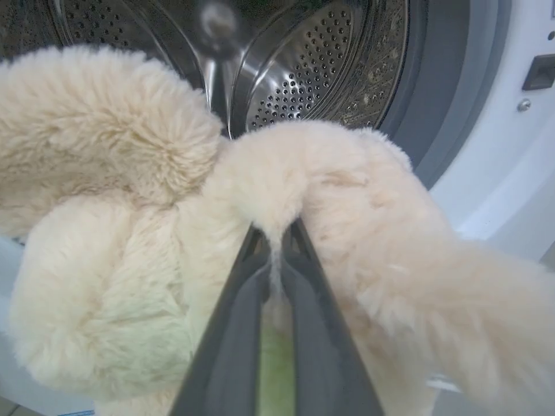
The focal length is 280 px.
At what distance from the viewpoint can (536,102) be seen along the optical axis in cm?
18.6

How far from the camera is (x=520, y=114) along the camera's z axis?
0.630 ft

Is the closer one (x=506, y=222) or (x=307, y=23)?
(x=506, y=222)

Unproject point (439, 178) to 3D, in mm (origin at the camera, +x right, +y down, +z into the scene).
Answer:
(128, -23, 220)

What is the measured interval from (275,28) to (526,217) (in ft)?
1.429

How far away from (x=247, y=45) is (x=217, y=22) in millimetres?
57

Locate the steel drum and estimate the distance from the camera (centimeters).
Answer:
[321,70], 50.0 centimeters

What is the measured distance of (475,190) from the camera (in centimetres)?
23.4

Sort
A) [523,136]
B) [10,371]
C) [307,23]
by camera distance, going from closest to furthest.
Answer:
[523,136] → [10,371] → [307,23]

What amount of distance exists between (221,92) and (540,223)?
0.487 meters

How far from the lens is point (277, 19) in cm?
44.7

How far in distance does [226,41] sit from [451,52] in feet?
1.276

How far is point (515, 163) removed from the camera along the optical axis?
0.725 ft

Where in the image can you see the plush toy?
(106, 230)

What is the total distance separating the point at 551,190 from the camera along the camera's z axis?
0.719ft

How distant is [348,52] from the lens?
48.5cm

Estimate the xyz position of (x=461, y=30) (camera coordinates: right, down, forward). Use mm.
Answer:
(106, -103, 155)

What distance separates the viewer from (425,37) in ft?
0.626

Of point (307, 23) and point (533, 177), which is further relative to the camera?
point (307, 23)
